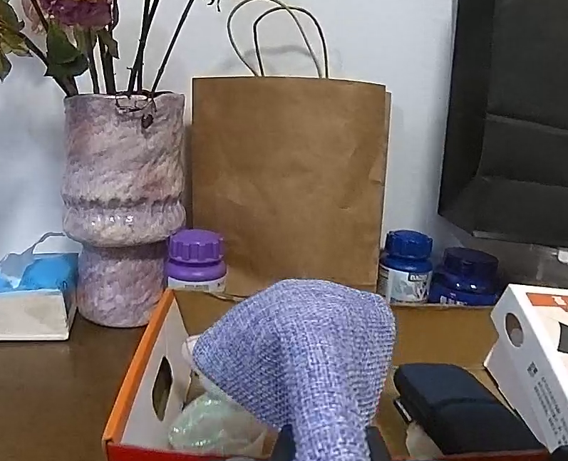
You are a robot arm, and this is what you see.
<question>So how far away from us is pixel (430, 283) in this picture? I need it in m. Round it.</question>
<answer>0.60 m</answer>
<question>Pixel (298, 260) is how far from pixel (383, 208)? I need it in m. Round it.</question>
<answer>0.14 m</answer>
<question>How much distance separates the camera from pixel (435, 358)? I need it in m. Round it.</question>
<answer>0.48 m</answer>
